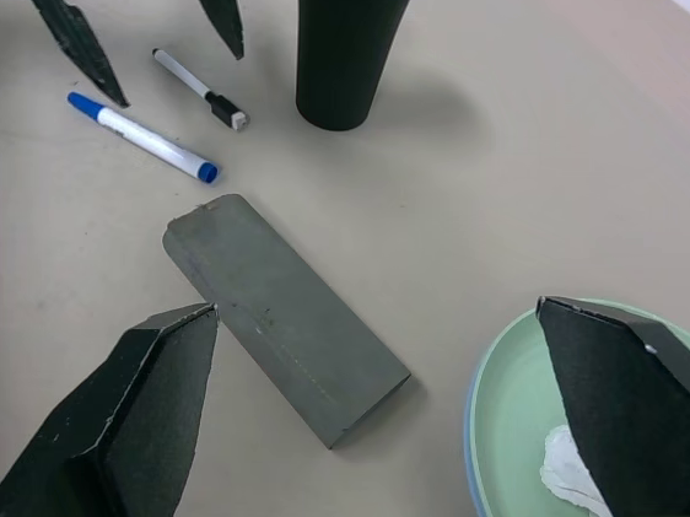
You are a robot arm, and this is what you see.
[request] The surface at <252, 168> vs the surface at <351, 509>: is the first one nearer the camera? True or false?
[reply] False.
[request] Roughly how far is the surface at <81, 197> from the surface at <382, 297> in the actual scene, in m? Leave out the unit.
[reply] 0.209
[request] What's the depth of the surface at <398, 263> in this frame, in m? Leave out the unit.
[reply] 0.320
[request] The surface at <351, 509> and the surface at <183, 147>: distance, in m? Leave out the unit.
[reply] 0.261
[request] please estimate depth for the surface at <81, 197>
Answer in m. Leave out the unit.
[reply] 0.312
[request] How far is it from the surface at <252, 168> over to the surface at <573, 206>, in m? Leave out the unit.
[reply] 0.247
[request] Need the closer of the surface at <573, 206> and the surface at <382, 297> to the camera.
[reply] surface at <382, 297>
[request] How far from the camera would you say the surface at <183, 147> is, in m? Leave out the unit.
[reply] 0.346
